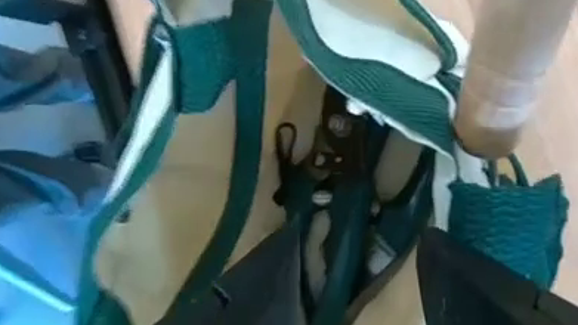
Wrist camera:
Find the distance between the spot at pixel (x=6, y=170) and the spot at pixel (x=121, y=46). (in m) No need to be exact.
0.77 m
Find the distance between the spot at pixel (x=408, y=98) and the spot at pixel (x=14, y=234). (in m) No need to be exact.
1.40 m
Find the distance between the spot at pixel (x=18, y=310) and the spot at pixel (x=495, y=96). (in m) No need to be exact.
1.59 m
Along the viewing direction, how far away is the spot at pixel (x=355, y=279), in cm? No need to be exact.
24 cm
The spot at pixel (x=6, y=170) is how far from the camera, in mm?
925 mm
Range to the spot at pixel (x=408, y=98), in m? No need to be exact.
0.11 m
